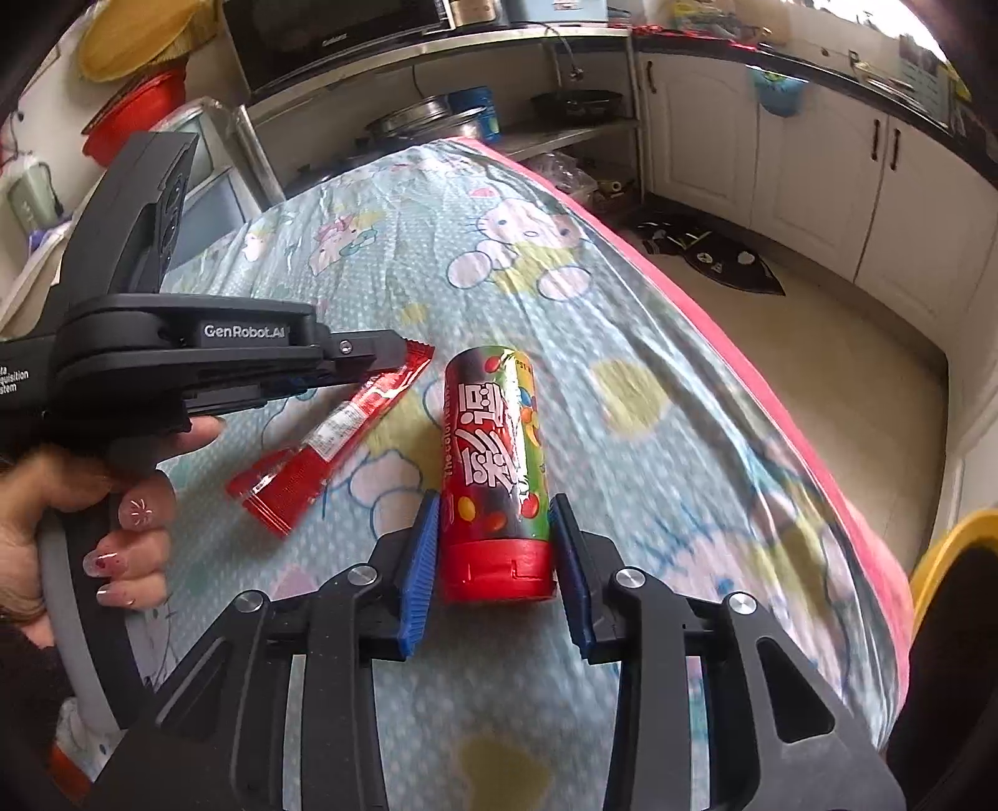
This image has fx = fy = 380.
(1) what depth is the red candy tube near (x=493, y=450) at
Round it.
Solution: The red candy tube near (x=493, y=450) sits about 5 in away.
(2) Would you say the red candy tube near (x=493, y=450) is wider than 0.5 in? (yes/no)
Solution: Yes.
